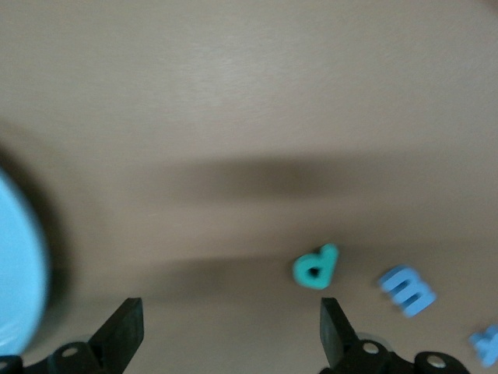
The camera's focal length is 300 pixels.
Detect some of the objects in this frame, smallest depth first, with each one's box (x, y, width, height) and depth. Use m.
blue plate: [0, 169, 49, 186]; 0.208 m
blue letter m: [379, 265, 57, 52]; 0.216 m
teal letter d: [293, 244, 45, 46]; 0.219 m

